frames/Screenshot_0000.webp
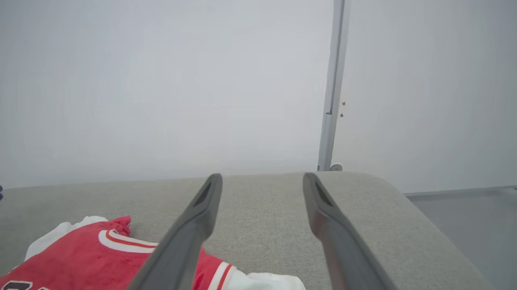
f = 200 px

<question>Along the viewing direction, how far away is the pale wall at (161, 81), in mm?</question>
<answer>approx. 539 mm</answer>
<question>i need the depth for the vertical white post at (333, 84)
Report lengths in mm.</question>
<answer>approx. 611 mm</answer>
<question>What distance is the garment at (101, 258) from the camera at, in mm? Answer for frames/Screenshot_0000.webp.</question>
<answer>approx. 220 mm</answer>
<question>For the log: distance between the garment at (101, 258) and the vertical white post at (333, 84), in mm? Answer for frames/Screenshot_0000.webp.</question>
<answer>approx. 643 mm</answer>
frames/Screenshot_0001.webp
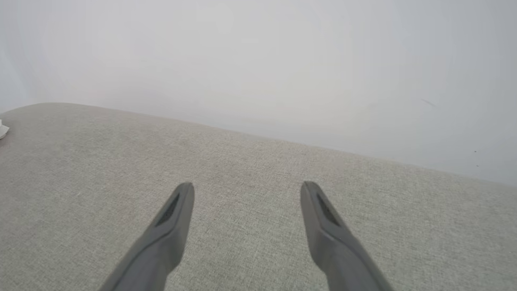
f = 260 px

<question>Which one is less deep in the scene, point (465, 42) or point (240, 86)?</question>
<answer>point (465, 42)</answer>
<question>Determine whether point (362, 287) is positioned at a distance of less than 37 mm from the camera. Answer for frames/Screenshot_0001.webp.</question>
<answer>no</answer>
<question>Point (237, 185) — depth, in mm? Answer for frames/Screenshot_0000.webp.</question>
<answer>approx. 443 mm</answer>
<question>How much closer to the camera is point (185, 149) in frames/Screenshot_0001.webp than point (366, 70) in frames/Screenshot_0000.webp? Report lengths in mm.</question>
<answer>303 mm</answer>
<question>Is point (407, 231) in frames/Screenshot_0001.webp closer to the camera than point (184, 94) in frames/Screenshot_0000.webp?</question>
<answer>yes</answer>
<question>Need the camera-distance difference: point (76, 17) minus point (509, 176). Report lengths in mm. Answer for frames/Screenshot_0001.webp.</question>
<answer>approx. 106 mm</answer>
